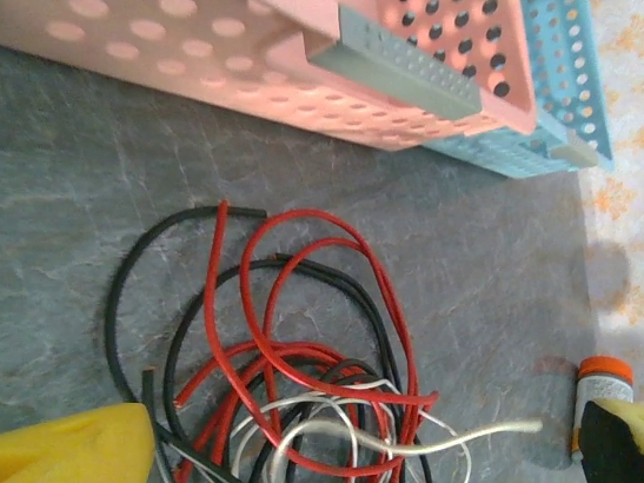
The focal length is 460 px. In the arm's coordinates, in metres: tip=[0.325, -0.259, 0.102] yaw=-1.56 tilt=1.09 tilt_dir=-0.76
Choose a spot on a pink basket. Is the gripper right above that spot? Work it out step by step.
Pink basket: pixel (228, 39)
Spot straight below the gripper: (163, 406)
Gap right in the image ≈ -0.013 m (measured in the arm's xy plane; from this camera angle, the point appears right of the landing spot)
Gap up in the image ≈ 0.100 m
Image right, in the arm's axes = (cos(yaw), sin(yaw)) = (cos(-1.56), sin(-1.56)) = (0.011, -1.000)
Image up, in the arm's axes = (-sin(yaw), cos(yaw)) = (1.000, 0.011)
Move = gap right × image right + gap up × image up = -0.013 × (0.011, -1.000) + 0.100 × (1.000, 0.011) = (0.100, 0.014) m
Target = tip + move = (0.325, -0.259) + (0.100, 0.014) = (0.425, -0.245) m
Distance to move = √(0.100² + 0.014²) = 0.101 m
Lined up (within 0.02 m)? 0.101 ≥ 0.02, so no
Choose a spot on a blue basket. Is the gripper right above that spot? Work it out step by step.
Blue basket: pixel (569, 140)
Spot straight below the gripper: (163, 406)
Gap right in the image ≈ 0.200 m
Gap up in the image ≈ 0.140 m
Image right, in the arm's axes = (cos(yaw), sin(yaw)) = (cos(-1.56), sin(-1.56)) = (0.011, -1.000)
Image up, in the arm's axes = (-sin(yaw), cos(yaw)) = (1.000, 0.011)
Move = gap right × image right + gap up × image up = 0.200 × (0.011, -1.000) + 0.140 × (1.000, 0.011) = (0.142, -0.198) m
Target = tip + move = (0.325, -0.259) + (0.142, -0.198) = (0.467, -0.457) m
Distance to move = √(0.142² + (-0.198)²) = 0.244 m
Lined up (within 0.02 m)? 0.244 ≥ 0.02, so no
